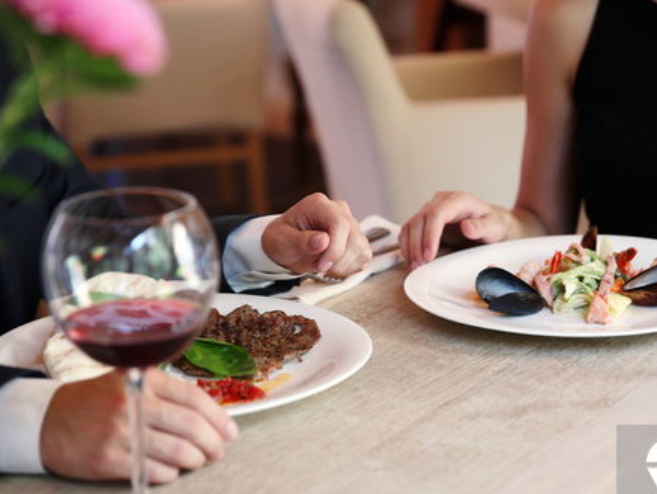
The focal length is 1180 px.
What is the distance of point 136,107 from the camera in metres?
4.52

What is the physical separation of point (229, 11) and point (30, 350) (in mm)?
3571

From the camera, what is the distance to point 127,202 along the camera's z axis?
0.85m

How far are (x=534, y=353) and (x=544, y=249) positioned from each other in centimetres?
31

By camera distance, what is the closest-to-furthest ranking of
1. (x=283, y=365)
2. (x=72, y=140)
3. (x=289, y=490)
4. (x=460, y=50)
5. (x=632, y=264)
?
(x=289, y=490) < (x=283, y=365) < (x=632, y=264) < (x=72, y=140) < (x=460, y=50)

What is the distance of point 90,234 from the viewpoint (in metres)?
0.77

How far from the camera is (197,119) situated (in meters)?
4.60

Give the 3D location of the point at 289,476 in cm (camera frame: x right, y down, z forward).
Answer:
(-3, 18, 91)

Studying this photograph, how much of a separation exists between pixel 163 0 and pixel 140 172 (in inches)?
46.5

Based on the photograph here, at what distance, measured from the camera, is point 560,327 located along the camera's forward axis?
116 centimetres

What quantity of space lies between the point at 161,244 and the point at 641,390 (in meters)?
0.49

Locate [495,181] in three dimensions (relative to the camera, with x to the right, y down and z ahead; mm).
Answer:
(401, -157, 2827)

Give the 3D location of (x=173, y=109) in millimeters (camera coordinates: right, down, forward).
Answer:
(-594, -528, 4569)

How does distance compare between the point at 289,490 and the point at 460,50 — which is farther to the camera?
the point at 460,50

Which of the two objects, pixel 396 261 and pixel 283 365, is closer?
pixel 283 365

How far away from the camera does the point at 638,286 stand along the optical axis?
1.24 m

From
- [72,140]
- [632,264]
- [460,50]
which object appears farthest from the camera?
[460,50]

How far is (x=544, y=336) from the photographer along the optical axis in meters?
1.19

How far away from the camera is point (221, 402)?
3.35 ft

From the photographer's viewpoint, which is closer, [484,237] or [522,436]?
[522,436]

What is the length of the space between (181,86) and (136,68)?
4.05 meters

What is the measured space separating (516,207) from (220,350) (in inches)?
37.4

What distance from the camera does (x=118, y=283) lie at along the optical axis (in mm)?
793
